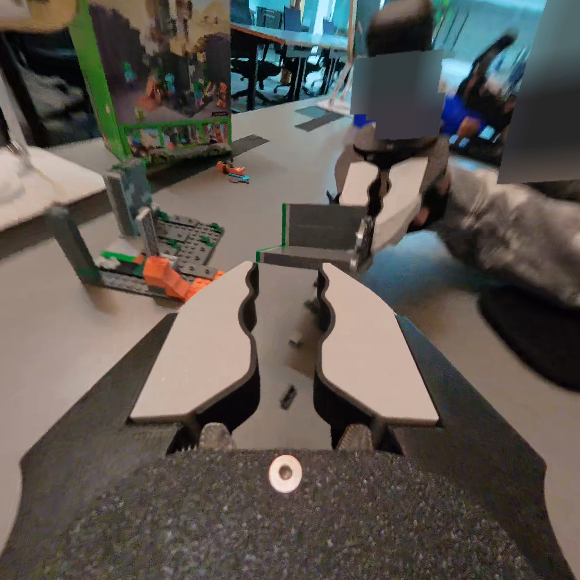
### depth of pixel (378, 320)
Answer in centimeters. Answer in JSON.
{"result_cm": 9}

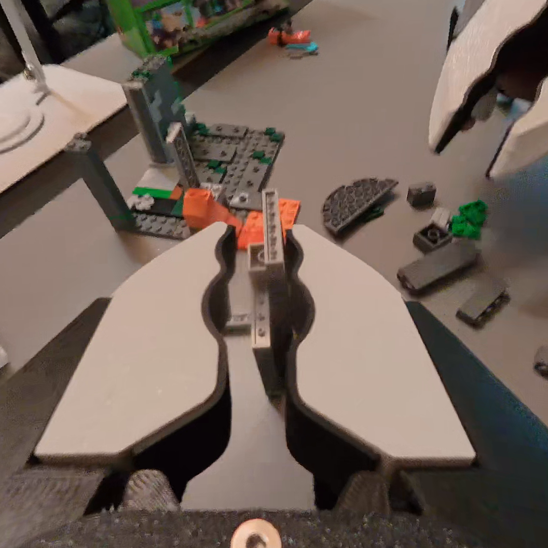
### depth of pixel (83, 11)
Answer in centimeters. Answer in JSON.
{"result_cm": 240}

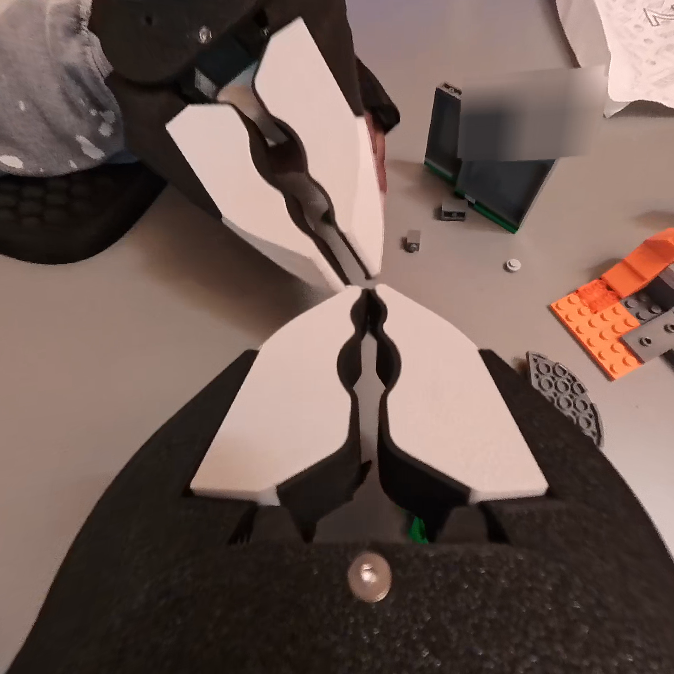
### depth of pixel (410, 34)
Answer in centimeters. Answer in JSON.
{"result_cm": 33}

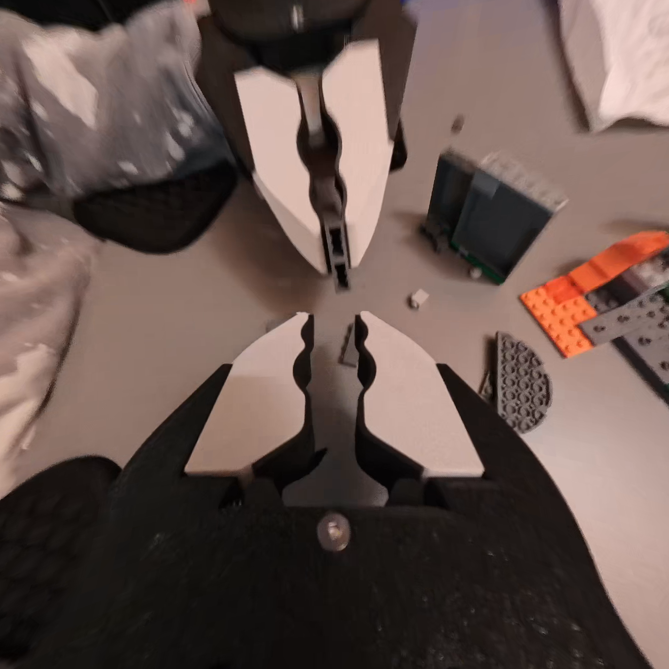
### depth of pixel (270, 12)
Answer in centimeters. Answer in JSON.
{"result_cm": 12}

